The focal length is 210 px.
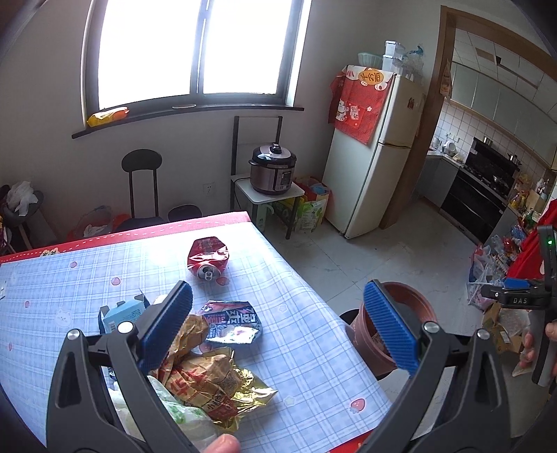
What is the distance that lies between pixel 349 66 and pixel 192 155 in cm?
130.1

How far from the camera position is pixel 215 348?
0.326 m

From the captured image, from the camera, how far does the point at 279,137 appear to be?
1.493 m

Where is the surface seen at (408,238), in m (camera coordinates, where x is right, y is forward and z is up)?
(1.319, 1.906, -0.157)

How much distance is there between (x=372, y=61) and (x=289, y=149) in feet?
3.164

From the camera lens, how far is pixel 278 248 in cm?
157.3

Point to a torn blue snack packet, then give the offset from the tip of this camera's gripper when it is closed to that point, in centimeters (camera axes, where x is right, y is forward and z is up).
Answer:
(233, 322), offset (-8.2, 22.4, -14.6)

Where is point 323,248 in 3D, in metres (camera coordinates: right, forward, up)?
(0.343, 1.635, -0.197)

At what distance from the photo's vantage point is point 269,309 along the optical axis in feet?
1.336

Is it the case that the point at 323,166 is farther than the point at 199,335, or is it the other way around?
the point at 323,166

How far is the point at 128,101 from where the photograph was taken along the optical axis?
35.14 inches

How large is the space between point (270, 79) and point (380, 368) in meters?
1.754

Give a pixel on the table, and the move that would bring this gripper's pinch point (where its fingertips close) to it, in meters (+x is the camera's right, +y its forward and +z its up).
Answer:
(313, 352), offset (0.062, 0.200, -0.196)

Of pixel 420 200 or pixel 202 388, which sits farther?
pixel 420 200

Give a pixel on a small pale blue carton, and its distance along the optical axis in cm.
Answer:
(124,312), 30.6 cm

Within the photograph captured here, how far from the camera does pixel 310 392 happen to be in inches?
10.90

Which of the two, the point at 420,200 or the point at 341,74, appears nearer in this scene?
the point at 341,74

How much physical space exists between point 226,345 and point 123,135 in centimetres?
119.0

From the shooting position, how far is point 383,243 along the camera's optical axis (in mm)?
1786

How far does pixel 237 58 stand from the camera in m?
1.111

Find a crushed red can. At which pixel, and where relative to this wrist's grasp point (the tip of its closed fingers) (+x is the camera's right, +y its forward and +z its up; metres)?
(208,259), offset (-0.155, 0.318, -0.044)
